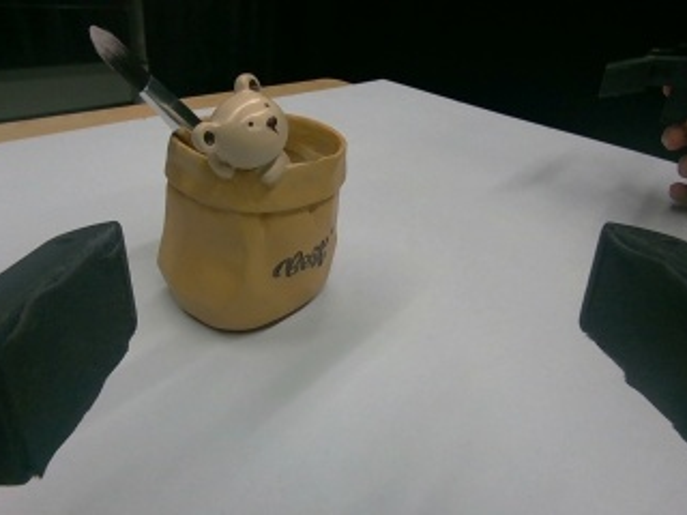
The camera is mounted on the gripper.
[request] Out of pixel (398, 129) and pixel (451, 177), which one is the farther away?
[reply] Pixel (398, 129) is farther.
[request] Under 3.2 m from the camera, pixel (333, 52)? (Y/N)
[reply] Y
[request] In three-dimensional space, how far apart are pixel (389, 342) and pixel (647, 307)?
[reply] ~0.150 m
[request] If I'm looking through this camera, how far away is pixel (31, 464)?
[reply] Roughly 0.060 m.
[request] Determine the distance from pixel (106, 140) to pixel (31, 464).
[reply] Roughly 0.368 m.
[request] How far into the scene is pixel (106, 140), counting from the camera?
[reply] About 0.371 m.
